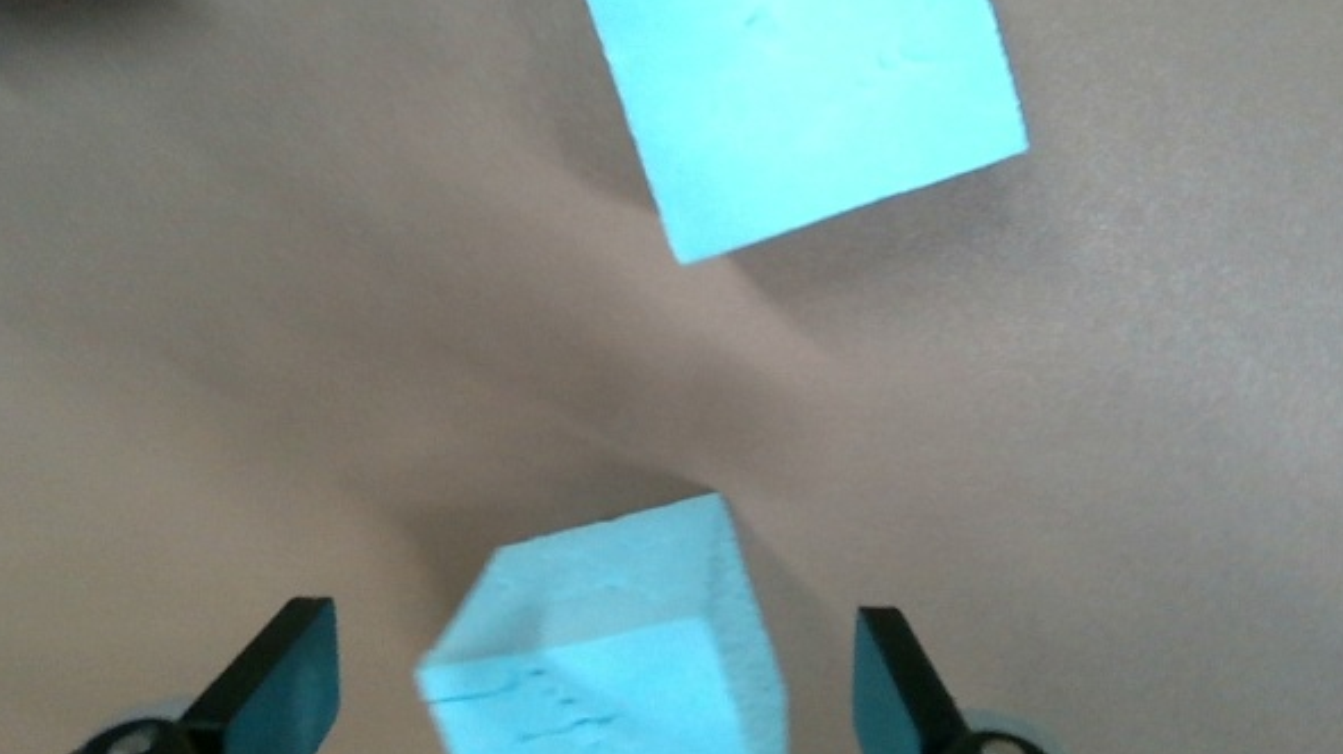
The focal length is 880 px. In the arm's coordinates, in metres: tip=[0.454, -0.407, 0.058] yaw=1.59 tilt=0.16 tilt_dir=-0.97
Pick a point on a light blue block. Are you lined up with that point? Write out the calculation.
Light blue block: at (612, 696)
Spot straight below the gripper: (608, 618)
Offset right in the picture ~ 0.001 m
Offset up in the picture ~ -0.013 m
Picture right, in the arm's axes = (cos(yaw), sin(yaw)) = (cos(1.59), sin(1.59)) = (-0.019, 1.000)
Picture up, in the arm's axes = (-sin(yaw), cos(yaw)) = (-1.000, -0.019)
Move = offset right * picture right + offset up * picture up = 0.001 * (-0.019, 1.000) + (-0.013) * (-1.000, -0.019) = (0.013, 0.001) m
Goal = tip + move = (0.454, -0.407) + (0.013, 0.001) = (0.467, -0.406) m
Length of the move = sqrt(0.013**2 + 0.001**2) = 0.013 m
Lined up (within 0.02 m)? 0.013 < 0.02, so yes
